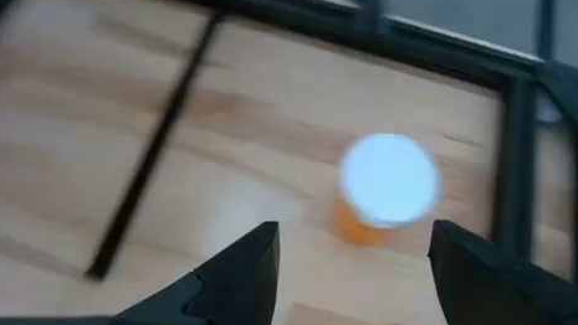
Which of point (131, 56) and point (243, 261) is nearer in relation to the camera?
point (243, 261)

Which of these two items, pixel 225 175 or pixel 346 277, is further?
pixel 225 175

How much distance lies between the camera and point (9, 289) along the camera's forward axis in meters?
0.22

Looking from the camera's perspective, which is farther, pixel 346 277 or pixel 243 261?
pixel 346 277

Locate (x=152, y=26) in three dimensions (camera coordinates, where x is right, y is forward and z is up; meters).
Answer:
(-0.099, 0.302, 0.099)

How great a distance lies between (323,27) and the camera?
29.3 cm

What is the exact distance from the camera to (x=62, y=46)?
0.29 metres

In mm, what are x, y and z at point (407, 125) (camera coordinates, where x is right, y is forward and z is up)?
(83, 276, 26)

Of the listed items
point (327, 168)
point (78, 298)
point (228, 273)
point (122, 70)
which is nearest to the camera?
point (228, 273)

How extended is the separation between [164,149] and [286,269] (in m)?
0.11

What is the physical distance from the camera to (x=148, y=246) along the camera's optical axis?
236mm

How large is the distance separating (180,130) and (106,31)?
100 mm

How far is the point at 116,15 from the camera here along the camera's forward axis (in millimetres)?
305

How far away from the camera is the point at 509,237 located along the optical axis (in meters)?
0.23

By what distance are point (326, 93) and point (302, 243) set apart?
0.11m

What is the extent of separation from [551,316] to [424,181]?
13.5 cm

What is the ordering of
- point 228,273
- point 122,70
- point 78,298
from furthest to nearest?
point 122,70 → point 78,298 → point 228,273

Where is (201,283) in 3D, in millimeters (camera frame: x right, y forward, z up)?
(-15, 69, -21)

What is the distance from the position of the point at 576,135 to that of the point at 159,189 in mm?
282

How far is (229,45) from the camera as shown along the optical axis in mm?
299

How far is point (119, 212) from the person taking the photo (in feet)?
0.80

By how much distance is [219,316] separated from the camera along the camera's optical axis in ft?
0.20

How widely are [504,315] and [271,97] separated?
23.1 centimetres
